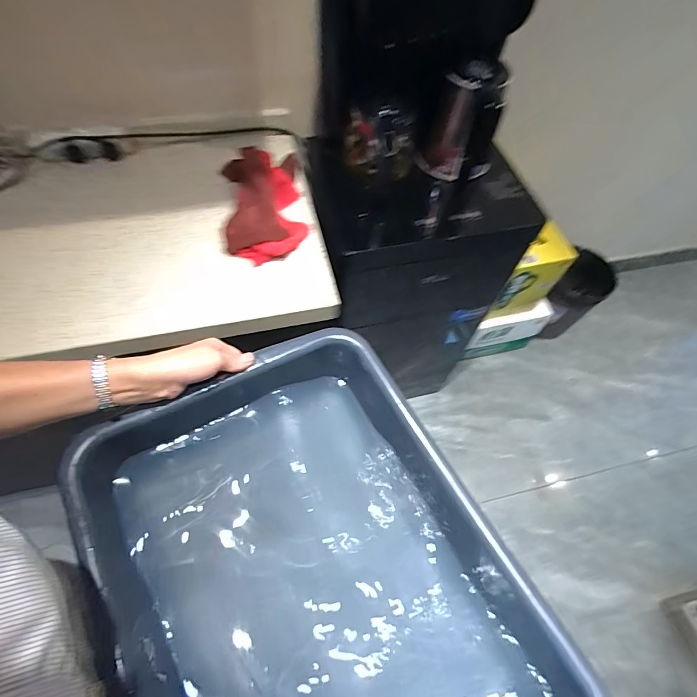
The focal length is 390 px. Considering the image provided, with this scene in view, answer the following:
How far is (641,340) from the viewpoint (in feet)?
5.31

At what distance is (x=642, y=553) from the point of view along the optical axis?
1.21 meters

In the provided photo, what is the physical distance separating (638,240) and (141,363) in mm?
2104

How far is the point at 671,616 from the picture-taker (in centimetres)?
109.0

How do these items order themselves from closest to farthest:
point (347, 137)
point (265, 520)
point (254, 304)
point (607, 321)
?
point (265, 520) → point (254, 304) → point (347, 137) → point (607, 321)

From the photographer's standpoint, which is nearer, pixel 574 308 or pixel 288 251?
pixel 288 251

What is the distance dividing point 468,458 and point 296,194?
1.03m

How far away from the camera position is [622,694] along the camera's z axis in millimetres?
1041

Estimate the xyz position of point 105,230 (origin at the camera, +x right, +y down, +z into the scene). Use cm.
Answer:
(-44.5, -21.6, 71.2)

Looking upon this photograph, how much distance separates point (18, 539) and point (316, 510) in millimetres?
350

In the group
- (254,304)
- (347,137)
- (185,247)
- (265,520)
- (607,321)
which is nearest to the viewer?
(265,520)

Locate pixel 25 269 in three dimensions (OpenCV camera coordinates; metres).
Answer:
(-0.553, -0.136, 0.666)

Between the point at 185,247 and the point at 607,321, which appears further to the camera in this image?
the point at 607,321

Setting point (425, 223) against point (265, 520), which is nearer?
point (265, 520)

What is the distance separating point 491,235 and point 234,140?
0.61 metres

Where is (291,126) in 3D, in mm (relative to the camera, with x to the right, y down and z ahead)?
(-130, -504, 882)

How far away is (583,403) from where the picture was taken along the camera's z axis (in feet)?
4.79

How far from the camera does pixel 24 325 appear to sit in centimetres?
61.5

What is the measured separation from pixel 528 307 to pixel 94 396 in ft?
4.23

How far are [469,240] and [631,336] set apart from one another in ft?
4.30

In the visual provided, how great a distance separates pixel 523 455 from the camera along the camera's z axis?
134.3cm

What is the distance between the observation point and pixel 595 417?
1432mm

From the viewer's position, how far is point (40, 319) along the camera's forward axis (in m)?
0.62
